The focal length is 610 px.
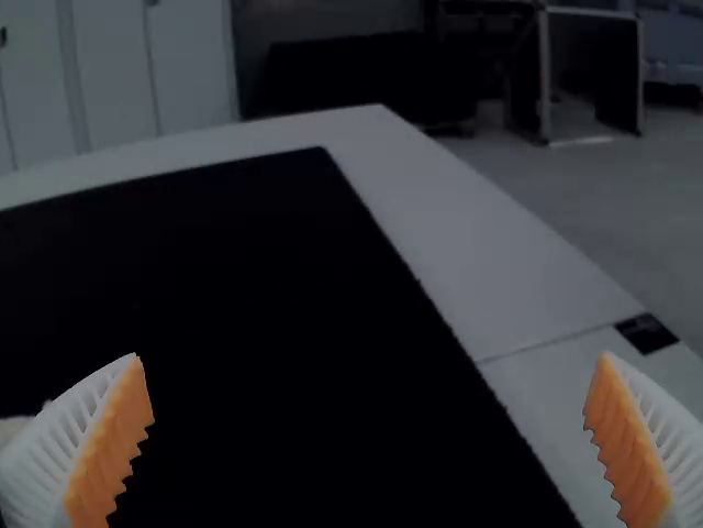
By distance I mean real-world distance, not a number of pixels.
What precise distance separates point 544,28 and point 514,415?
312.6cm

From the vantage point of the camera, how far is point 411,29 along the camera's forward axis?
13.169 ft

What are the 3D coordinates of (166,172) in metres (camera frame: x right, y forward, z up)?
(-0.282, 0.838, 0.150)

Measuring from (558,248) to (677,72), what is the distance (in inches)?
187.32

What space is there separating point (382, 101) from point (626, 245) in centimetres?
166.7

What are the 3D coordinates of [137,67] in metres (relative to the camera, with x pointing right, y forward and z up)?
(-1.300, 3.154, 1.217)

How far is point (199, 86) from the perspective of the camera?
3326 millimetres

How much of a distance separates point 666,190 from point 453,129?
137.7 centimetres

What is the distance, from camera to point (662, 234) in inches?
89.07

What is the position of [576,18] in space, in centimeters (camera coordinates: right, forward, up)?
(141.2, 338.8, 167.4)

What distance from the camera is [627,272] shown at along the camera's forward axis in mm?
2023

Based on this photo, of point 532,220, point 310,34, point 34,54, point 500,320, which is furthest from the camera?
point 310,34

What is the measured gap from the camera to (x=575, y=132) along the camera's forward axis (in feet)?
11.23

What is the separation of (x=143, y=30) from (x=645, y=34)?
147.44 inches

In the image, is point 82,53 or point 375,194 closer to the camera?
point 375,194

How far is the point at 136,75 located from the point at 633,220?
2786 millimetres

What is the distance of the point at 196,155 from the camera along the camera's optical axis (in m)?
0.95

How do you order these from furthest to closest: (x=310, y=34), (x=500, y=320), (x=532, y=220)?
(x=310, y=34)
(x=532, y=220)
(x=500, y=320)

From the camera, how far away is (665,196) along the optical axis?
2.62 metres

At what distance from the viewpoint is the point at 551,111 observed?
383.3 centimetres

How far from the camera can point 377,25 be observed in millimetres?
3944

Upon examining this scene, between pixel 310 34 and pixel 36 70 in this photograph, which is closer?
pixel 36 70
